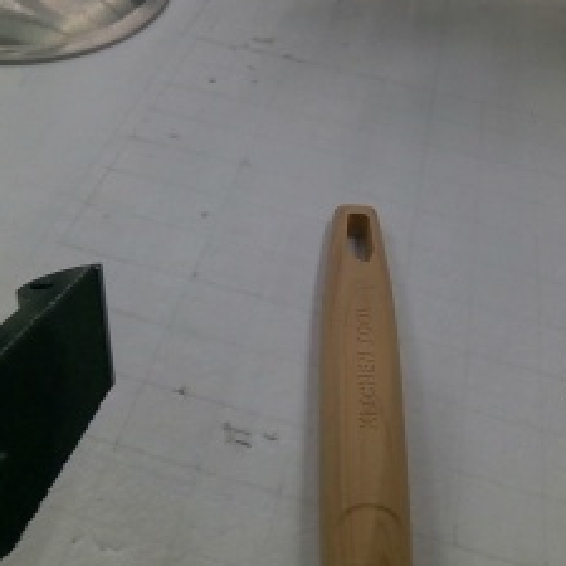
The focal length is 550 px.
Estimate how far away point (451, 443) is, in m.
0.159
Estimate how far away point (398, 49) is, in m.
0.281
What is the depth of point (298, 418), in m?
0.160
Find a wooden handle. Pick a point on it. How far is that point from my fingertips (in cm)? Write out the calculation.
Where the fingertips would meet: pixel (333, 300), depth: about 11.4 cm
Wooden handle: pixel (363, 418), depth: about 14.2 cm
Ahead = object depth - fingertip depth = 14.2 - 11.4 = 2.8 cm
Right of the fingertips: about 1.0 cm
Down from the fingertips: about 3.3 cm
Distance = sqrt(ahead^2 + right^2 + down^2) = sqrt(2.8^2 + 1.0^2 + 3.3^2) = 4.4 cm
